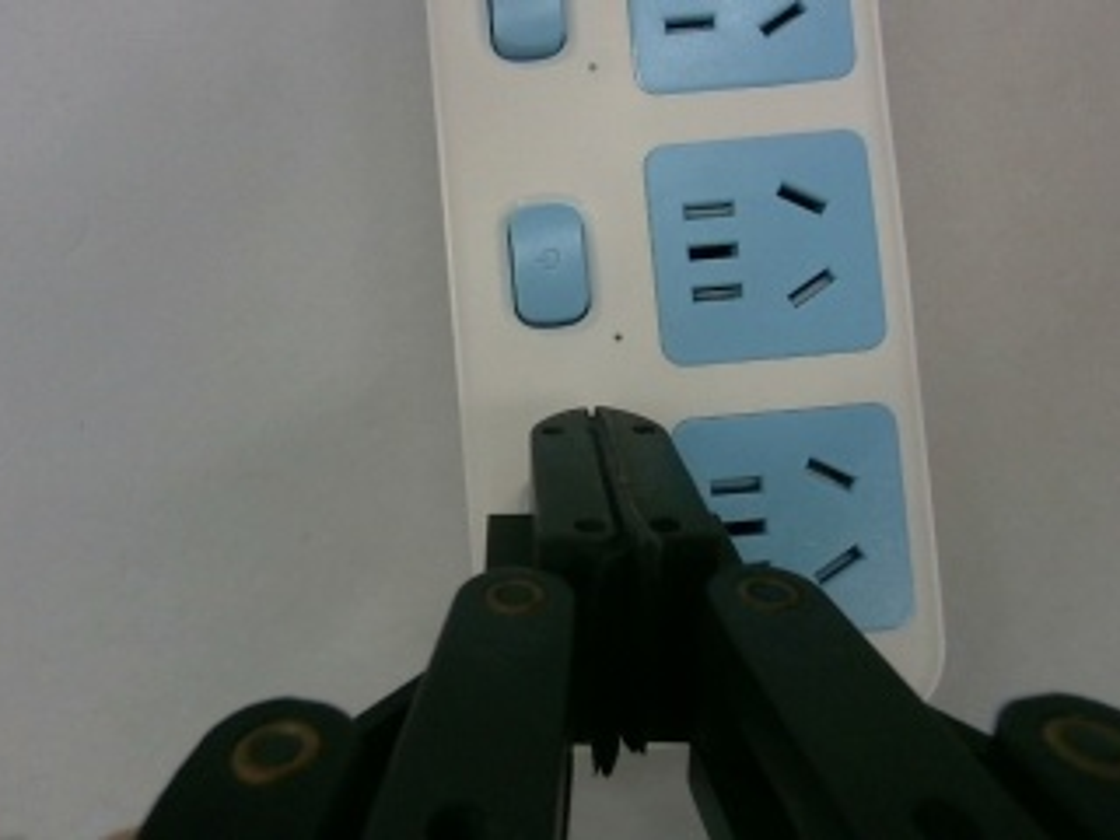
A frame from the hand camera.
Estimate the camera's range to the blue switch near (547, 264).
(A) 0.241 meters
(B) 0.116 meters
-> B
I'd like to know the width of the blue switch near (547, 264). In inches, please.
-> 0.4 inches
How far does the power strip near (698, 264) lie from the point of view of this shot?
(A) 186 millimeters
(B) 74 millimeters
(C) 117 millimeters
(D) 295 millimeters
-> C
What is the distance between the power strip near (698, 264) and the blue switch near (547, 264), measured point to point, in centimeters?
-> 2.3 centimeters
